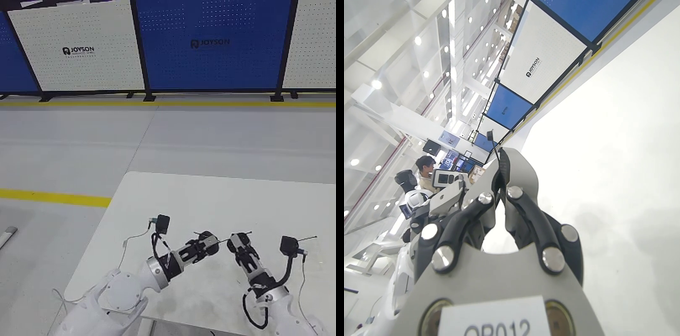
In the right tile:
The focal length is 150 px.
Camera-to-spot at pixel [344, 163] range?
1. 6.4m
2. 3.8m
2.
depth from camera for the spot at pixel [369, 24]
1. 11.0m
2. 2.9m
3. 5.7m
2.
Between the spot at pixel [410, 34] and the spot at pixel [568, 120], what's closest to the camera?
1. the spot at pixel [410, 34]
2. the spot at pixel [568, 120]
2.
If you measured from the camera, would the spot at pixel [484, 30] or the spot at pixel [410, 88] be closer?
1. the spot at pixel [410, 88]
2. the spot at pixel [484, 30]
1.
